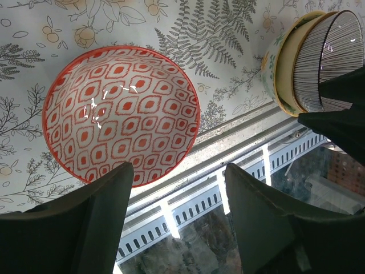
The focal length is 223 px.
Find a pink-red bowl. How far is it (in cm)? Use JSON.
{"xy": [120, 114], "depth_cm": 21.4}
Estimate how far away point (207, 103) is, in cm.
28.4
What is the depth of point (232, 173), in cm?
13.3
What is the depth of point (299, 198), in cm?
45.6
